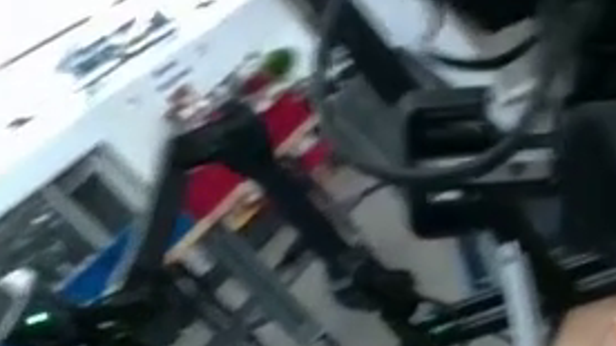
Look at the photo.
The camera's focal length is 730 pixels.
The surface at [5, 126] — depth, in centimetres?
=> 422.4 cm
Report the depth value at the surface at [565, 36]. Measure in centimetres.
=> 27.1 cm
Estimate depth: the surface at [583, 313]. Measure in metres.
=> 0.764 m
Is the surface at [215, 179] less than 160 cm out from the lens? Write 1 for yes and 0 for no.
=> 0
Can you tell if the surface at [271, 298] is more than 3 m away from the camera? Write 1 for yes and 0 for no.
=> 1
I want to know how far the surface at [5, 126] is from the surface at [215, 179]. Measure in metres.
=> 1.477 m
